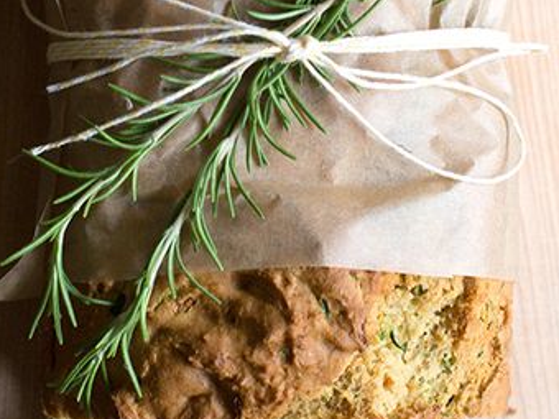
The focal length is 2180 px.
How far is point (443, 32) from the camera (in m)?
0.516
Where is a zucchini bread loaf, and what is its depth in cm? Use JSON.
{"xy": [290, 309], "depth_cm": 51.1}
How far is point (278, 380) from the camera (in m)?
0.512
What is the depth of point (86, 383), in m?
0.528
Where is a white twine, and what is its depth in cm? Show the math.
Location: (272, 45)
Endpoints: (30, 20), (518, 119)
Apparent size = sqrt((518 - 30)**2 + (119 - 20)**2) = 498 px
Physical size ~ 11.7 cm
Distance = focal length * physical size / apparent size = 2180 * 11.7 / 498 = 51.2 cm
